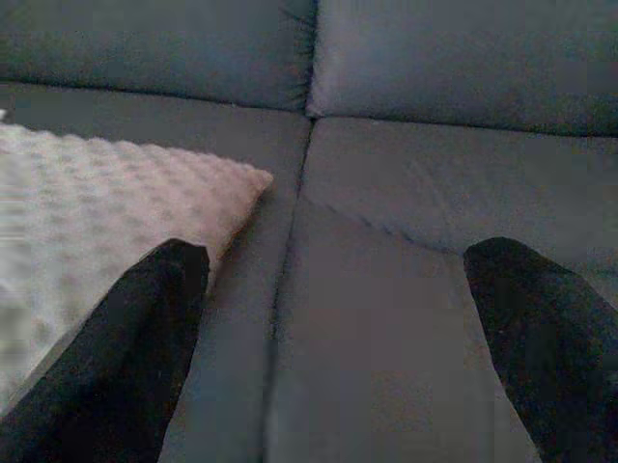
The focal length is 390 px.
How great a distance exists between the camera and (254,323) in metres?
0.258

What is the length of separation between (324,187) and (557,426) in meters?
0.351

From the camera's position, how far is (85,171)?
0.289 metres

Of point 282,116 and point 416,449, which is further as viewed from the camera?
point 282,116

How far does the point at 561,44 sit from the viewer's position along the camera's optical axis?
0.560 metres

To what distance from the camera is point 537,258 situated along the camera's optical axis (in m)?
0.082

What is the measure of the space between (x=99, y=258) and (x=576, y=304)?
0.715ft

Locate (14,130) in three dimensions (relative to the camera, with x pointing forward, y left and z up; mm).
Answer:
(336, 258, 84)

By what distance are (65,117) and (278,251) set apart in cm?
37.0

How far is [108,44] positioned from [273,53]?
0.248 m

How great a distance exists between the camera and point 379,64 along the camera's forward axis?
1.897 feet

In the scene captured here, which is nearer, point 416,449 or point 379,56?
point 416,449

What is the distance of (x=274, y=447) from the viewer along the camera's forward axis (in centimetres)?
21.7

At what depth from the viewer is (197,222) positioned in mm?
257

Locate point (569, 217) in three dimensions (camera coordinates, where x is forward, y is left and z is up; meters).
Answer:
(0.397, -0.267, 0.009)

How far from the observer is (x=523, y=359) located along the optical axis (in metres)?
0.076

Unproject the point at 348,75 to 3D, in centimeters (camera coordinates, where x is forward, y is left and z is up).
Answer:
(59.0, -5.8, 23.0)

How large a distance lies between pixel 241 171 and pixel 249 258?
0.088 metres

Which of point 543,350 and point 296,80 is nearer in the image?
point 543,350

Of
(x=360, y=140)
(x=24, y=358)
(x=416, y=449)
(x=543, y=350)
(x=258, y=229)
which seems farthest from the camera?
(x=360, y=140)

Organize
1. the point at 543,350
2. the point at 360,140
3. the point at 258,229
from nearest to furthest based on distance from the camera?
the point at 543,350 < the point at 258,229 < the point at 360,140

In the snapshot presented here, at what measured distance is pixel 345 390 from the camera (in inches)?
9.07

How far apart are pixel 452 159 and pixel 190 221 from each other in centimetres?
34.3
